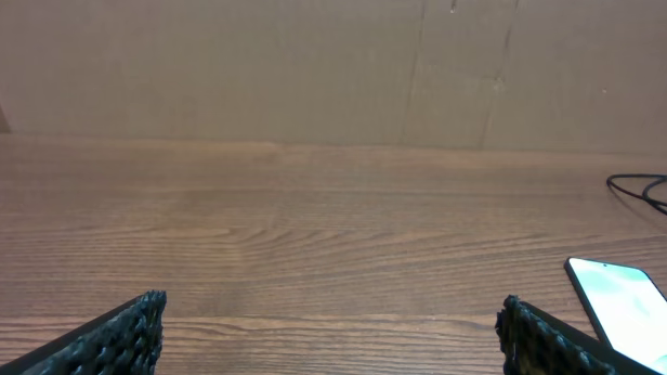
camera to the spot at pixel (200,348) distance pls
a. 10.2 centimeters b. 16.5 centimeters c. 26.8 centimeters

c.

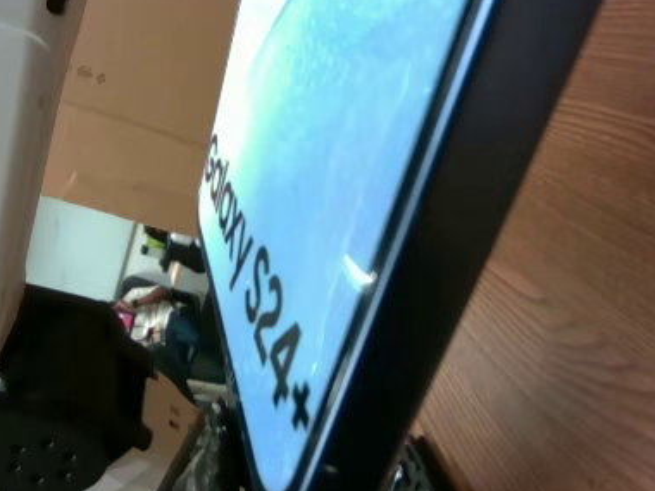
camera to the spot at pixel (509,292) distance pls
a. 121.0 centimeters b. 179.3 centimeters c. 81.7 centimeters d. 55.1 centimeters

d.

